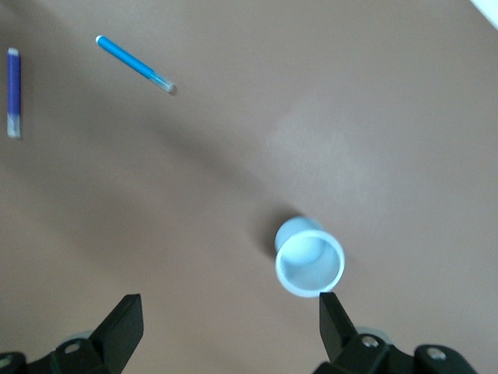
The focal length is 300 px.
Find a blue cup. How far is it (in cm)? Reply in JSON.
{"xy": [310, 261], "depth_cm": 48.8}
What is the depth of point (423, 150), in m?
0.460
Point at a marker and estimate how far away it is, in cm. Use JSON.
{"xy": [103, 42], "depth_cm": 45.3}
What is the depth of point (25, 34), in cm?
46.3
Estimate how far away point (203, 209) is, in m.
0.493
